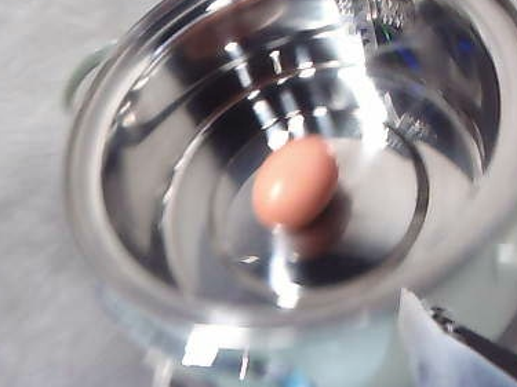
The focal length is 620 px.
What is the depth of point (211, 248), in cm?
39.0
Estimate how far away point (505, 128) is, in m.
0.260
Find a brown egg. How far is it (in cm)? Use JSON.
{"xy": [295, 185], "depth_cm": 33.6}
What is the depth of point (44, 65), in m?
0.617
